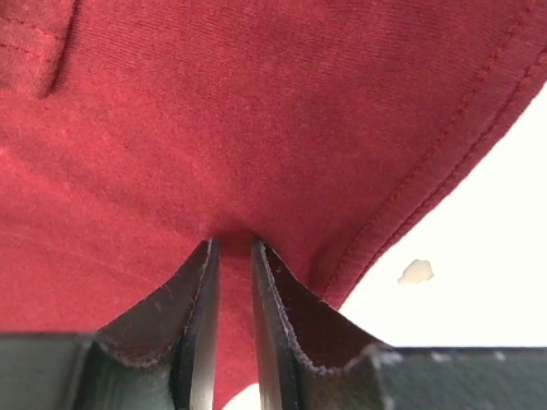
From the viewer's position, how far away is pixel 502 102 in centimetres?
10.4

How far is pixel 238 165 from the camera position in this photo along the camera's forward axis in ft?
0.418

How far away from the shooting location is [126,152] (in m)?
0.132

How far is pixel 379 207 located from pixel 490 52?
0.045 m

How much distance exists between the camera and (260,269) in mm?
116

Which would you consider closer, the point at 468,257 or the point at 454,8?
the point at 454,8

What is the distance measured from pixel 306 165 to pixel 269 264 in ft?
0.085

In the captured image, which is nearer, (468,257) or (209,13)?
(209,13)

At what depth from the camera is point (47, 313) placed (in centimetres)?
19.3

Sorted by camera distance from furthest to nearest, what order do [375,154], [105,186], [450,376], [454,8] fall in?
[105,186] → [375,154] → [454,8] → [450,376]

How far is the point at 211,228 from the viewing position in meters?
0.145

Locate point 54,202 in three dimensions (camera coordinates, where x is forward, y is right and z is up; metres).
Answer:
(0.150, -0.068, 0.001)

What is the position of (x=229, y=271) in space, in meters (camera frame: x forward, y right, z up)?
(0.157, -0.014, -0.021)

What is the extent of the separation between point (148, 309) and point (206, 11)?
63mm

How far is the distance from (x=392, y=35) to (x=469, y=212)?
0.176 ft

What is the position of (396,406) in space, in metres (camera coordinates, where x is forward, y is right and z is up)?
(0.032, 0.008, -0.013)

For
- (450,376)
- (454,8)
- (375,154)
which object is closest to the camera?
(450,376)

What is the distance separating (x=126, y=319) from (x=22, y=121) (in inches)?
3.04

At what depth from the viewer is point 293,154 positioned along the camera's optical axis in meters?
0.123

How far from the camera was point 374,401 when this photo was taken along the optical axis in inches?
1.28

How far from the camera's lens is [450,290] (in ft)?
0.491

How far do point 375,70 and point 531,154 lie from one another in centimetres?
4.2

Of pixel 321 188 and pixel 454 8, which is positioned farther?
pixel 321 188
